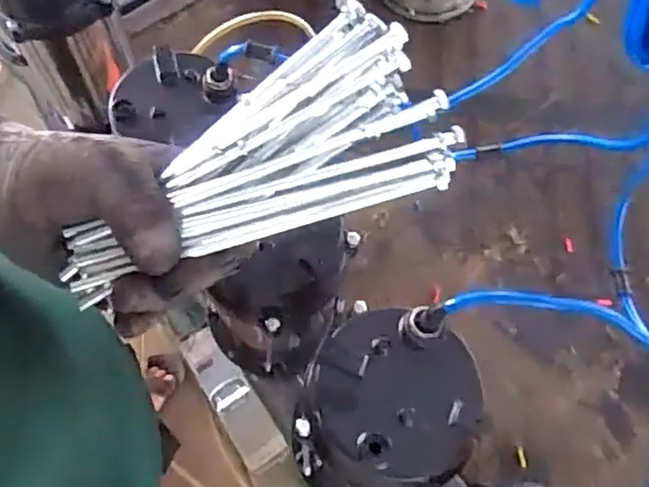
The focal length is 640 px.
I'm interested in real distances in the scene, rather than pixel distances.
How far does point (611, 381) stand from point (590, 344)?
1.57 inches

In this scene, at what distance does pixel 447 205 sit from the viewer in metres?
0.763

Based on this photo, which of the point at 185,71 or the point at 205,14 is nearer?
the point at 185,71

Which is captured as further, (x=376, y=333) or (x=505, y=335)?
(x=505, y=335)

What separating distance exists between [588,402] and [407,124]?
49.5 cm

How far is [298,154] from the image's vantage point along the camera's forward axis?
0.310 m

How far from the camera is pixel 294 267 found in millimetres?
472

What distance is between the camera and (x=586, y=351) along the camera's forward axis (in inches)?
27.99

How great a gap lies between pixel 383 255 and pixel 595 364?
0.245 metres

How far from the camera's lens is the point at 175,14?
875 millimetres

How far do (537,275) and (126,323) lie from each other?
1.797 feet

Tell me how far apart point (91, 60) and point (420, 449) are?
1.699 ft

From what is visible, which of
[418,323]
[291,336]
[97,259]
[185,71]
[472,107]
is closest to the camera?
[97,259]

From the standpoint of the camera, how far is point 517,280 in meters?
0.752

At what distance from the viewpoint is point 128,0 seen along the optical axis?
2.852ft

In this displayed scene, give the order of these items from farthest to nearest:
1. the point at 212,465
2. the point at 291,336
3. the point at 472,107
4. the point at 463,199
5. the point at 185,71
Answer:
1. the point at 212,465
2. the point at 472,107
3. the point at 463,199
4. the point at 291,336
5. the point at 185,71

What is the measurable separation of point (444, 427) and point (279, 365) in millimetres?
278

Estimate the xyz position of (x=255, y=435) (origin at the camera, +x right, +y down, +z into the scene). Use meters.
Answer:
(-0.142, 0.375, 1.318)

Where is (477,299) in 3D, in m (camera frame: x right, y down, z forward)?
(0.093, 0.033, 0.409)

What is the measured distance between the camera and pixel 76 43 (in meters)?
0.647

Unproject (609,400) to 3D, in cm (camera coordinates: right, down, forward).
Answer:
(28.7, 15.5, 70.1)

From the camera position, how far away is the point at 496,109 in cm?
84.5

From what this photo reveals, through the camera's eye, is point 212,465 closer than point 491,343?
No
